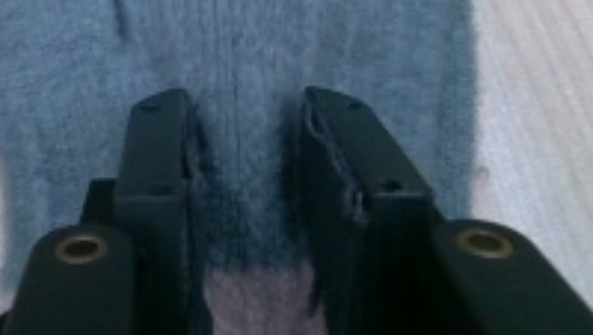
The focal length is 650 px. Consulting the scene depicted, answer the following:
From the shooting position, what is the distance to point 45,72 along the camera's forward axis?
0.108 metres

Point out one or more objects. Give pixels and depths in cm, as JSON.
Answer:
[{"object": "gloves", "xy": [238, 22], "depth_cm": 10.6}]

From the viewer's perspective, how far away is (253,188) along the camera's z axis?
10.3cm

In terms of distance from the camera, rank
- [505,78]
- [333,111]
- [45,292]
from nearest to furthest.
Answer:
[45,292], [333,111], [505,78]

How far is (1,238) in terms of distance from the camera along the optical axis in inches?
5.07

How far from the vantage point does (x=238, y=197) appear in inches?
4.04

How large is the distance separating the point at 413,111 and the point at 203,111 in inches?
1.53

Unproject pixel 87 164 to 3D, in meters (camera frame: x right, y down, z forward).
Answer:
(-0.036, 0.000, 0.107)

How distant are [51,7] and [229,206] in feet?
0.158

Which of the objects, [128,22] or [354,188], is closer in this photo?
[354,188]

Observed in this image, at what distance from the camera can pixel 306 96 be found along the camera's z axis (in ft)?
0.322

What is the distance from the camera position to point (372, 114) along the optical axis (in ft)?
0.302

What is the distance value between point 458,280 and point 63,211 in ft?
0.221

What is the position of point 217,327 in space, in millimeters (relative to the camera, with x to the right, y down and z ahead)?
(-13, 26, 106)

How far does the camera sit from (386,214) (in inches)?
2.95

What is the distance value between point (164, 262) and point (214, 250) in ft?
0.102

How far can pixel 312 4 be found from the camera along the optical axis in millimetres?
110

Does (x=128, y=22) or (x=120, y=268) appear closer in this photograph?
(x=120, y=268)
